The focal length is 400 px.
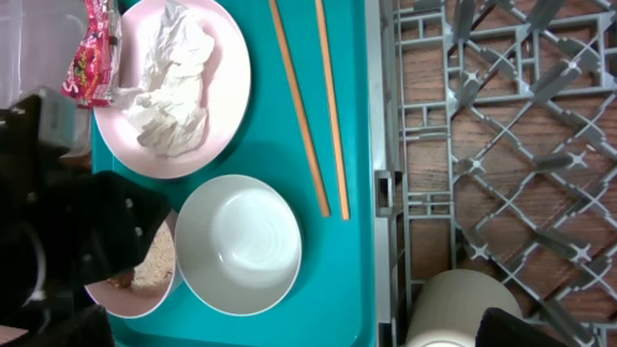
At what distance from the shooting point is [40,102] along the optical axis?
24.2 centimetres

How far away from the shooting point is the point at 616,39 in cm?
28.7

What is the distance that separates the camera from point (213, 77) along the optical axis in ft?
1.290

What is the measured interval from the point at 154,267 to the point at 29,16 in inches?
10.25

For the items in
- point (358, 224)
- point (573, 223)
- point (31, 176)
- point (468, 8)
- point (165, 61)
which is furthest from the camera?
point (165, 61)

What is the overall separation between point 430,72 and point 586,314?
0.213m

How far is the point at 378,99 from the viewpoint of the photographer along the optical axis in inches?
9.89

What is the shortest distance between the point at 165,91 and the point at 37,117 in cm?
18.4

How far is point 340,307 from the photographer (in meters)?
0.355

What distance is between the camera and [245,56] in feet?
1.194

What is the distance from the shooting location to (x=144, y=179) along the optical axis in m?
0.420

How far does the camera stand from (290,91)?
1.220 feet

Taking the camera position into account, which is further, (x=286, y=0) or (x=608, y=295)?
(x=286, y=0)

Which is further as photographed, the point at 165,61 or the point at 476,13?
the point at 165,61

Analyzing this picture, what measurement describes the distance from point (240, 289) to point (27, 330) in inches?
11.13

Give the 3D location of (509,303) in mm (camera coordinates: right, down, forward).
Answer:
(136, 87, 273)

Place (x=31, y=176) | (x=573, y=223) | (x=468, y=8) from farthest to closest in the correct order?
(x=573, y=223), (x=468, y=8), (x=31, y=176)

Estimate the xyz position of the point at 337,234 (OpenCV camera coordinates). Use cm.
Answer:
(2.5, 5.4, 35.7)

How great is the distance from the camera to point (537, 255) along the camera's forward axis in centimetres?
30.3

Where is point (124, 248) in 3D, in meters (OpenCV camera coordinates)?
(-0.116, 0.047, 0.248)

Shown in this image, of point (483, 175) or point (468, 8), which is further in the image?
point (483, 175)

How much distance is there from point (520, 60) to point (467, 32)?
0.045 m

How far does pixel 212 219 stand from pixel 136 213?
103 millimetres
